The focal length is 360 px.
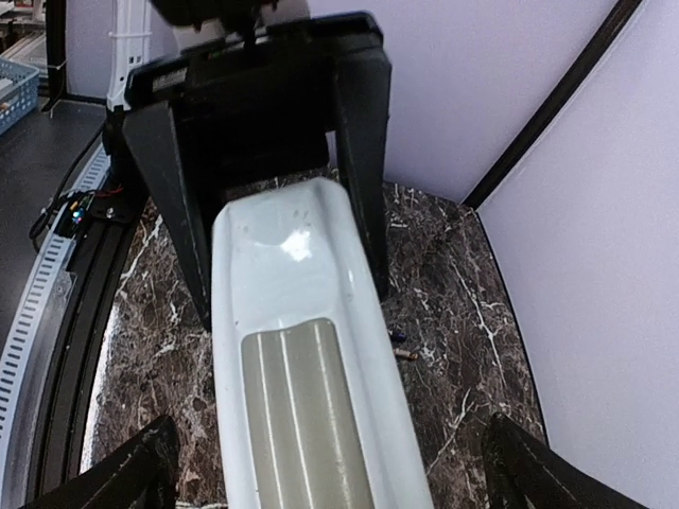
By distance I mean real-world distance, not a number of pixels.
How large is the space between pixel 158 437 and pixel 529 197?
837 millimetres

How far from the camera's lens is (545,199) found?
2.241 ft

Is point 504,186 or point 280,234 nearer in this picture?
point 280,234

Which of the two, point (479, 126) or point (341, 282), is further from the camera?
point (479, 126)

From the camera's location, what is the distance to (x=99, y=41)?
1.691 ft

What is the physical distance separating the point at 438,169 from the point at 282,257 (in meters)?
0.808

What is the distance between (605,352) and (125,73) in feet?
2.739

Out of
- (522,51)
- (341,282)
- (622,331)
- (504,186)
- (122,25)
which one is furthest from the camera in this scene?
(504,186)

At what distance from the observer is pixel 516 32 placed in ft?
1.811

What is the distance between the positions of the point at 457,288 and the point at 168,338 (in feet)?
1.665

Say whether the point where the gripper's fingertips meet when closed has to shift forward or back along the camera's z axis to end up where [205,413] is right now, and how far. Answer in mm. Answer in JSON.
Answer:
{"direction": "forward", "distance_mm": 279}

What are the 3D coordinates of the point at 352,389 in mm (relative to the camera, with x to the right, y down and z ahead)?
(5, 29, 76)

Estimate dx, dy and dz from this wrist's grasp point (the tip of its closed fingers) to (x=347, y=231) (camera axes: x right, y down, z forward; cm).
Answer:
(0.5, -5.9, 1.0)

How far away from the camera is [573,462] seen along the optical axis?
0.471 m

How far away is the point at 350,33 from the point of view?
116 mm

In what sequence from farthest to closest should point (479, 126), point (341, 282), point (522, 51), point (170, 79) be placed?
point (479, 126) > point (522, 51) > point (170, 79) > point (341, 282)

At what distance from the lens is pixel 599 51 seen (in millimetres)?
537

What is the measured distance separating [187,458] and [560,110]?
0.927 m

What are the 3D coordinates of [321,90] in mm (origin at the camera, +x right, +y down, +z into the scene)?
(-3, -59, 121)

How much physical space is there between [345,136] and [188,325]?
391 millimetres

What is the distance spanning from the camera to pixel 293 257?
100 mm

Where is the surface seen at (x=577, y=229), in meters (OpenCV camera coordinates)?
(0.483, -0.051, 0.593)

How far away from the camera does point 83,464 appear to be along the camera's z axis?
0.280m

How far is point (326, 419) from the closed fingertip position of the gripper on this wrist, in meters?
0.026

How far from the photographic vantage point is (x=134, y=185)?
497 mm

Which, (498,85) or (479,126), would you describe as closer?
(498,85)

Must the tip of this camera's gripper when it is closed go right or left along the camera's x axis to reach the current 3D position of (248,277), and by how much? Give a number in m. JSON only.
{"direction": "left", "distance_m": 0.023}
